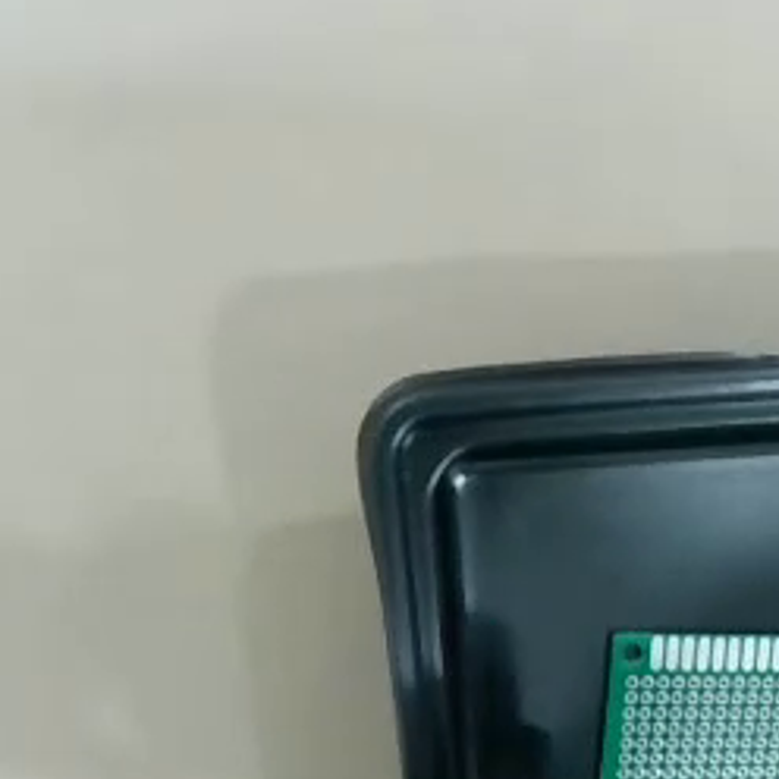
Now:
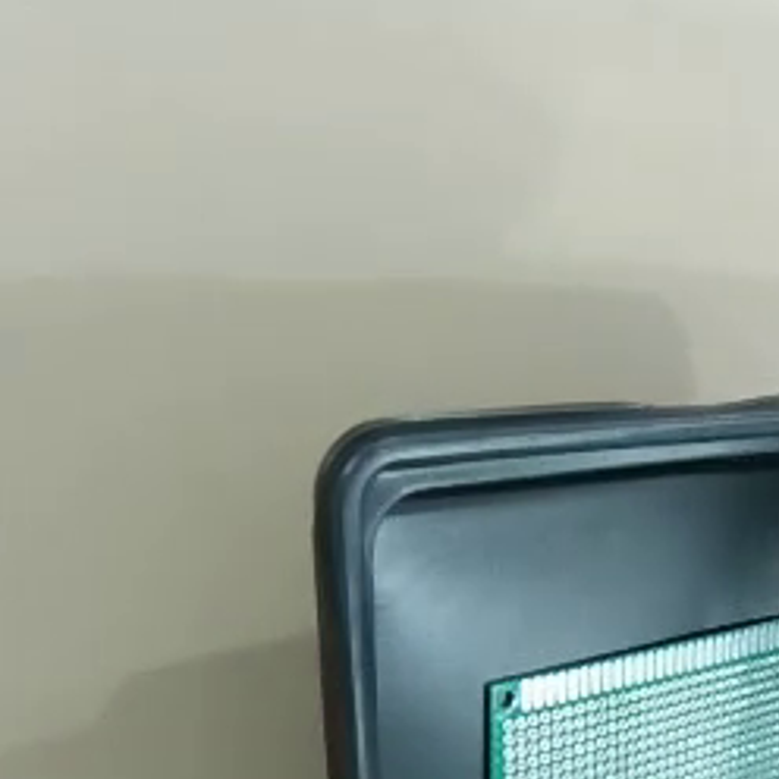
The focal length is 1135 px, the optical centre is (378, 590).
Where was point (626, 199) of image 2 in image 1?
out of view
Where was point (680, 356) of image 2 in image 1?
out of view
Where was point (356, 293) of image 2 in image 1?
out of view
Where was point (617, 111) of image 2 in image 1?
out of view
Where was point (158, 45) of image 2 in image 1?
out of view
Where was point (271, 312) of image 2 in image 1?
out of view
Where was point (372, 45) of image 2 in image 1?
out of view
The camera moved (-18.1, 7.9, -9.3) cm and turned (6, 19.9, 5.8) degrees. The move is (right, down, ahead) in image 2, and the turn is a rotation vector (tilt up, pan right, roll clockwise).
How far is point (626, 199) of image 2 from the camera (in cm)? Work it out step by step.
Match in image 1: out of view, so can't triangulate
Depth by eye ≈ 21.8 cm
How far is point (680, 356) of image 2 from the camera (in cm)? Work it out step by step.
Match in image 1: out of view, so can't triangulate
Depth by eye ≈ 22.7 cm
